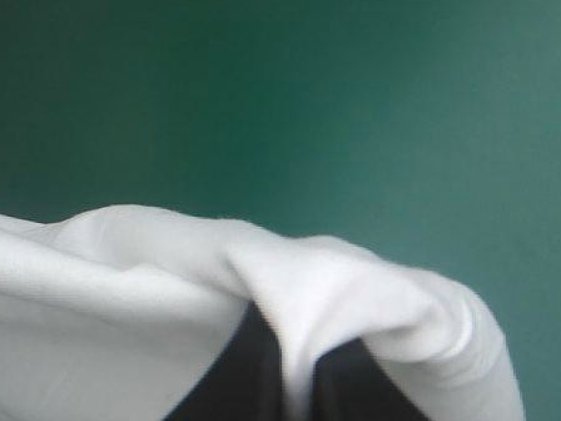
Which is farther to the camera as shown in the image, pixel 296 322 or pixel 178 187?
pixel 178 187

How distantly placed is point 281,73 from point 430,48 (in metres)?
0.12

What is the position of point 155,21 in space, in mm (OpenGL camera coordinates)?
(-111, 169, -547)

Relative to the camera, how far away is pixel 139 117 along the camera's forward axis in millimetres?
520

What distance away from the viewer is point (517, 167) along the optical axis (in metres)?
0.43

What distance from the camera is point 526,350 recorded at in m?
0.40

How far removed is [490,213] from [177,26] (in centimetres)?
30.9

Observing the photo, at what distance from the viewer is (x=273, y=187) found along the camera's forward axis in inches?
18.62

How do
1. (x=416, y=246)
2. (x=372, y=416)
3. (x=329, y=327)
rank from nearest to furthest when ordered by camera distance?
(x=372, y=416) < (x=329, y=327) < (x=416, y=246)

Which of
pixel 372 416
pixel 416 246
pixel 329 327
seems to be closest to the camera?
pixel 372 416

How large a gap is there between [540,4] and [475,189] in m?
0.16

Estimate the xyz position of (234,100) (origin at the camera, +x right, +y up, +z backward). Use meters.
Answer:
(-0.038, 0.090, -0.504)

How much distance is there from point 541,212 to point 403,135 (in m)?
0.11

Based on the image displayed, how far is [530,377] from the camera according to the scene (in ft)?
1.29

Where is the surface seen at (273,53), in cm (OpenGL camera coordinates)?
(-0.6, 13.2, -51.0)

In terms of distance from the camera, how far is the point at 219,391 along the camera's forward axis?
8.4 cm

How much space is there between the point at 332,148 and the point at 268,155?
50 mm

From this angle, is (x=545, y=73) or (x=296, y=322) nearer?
(x=296, y=322)

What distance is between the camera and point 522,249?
0.42m

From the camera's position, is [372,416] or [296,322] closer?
[372,416]

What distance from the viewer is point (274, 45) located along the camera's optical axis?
51.2 cm

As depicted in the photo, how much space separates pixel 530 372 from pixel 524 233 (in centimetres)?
9.0

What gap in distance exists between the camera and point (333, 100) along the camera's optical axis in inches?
19.05
